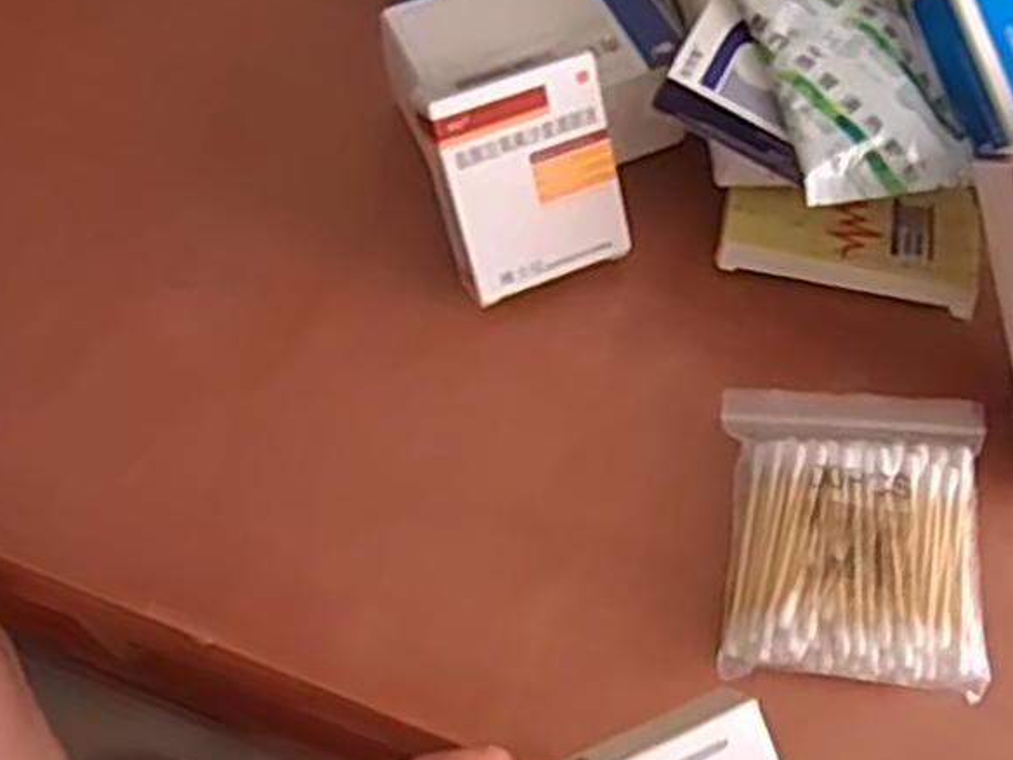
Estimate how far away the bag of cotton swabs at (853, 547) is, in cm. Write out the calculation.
Edge pixels: (853, 395), (853, 681)
Physical span ≈ 9.4 cm
Apparent span = 681 - 395 = 286 px
Focal length ≈ 1160 px
Depth = focal length · physical span / apparent span = 1160 · 9.4 / 286 = 38.1 cm
